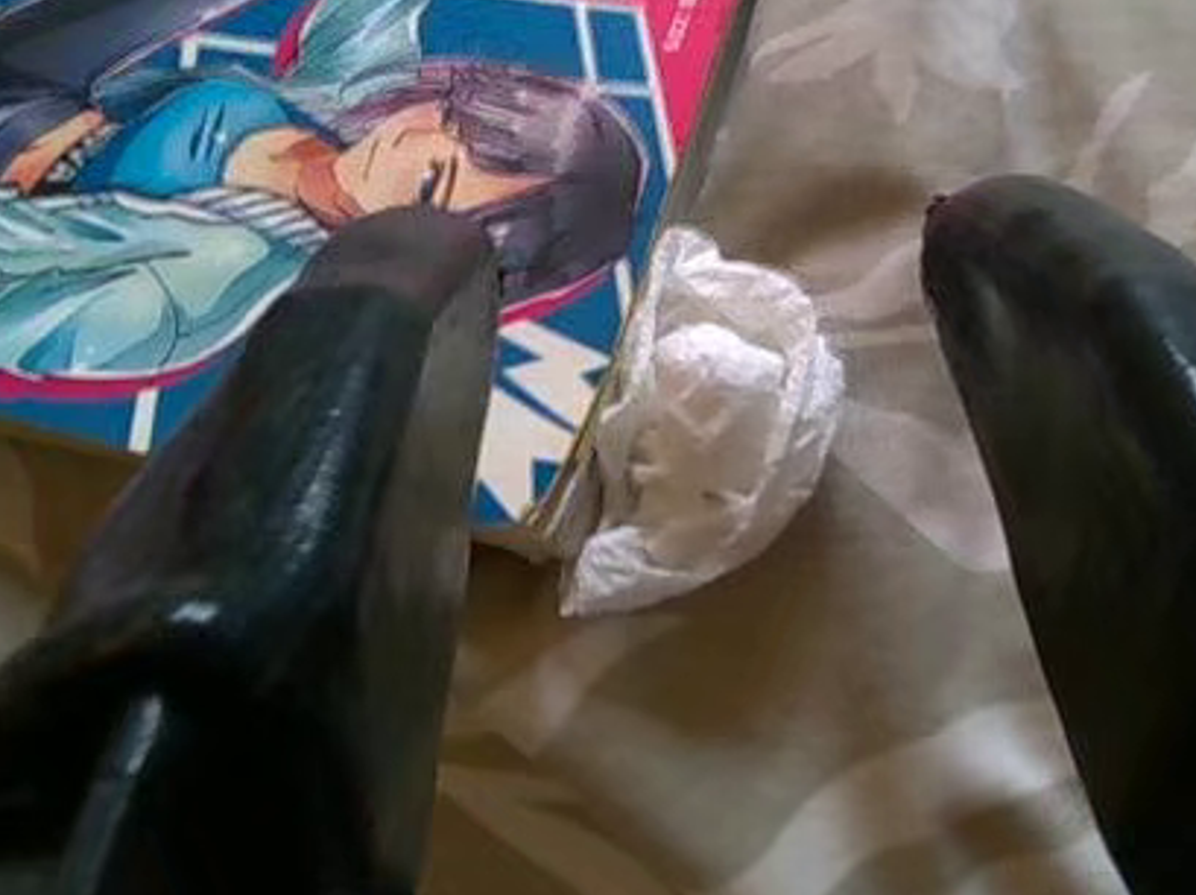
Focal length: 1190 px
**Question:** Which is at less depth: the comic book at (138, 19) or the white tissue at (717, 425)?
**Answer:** The white tissue.

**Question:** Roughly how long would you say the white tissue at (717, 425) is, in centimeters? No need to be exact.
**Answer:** 5 cm.

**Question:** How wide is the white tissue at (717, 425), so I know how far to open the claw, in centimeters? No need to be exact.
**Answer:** 3 cm.

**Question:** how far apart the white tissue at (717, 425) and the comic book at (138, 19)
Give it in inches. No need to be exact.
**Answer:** 5 in.

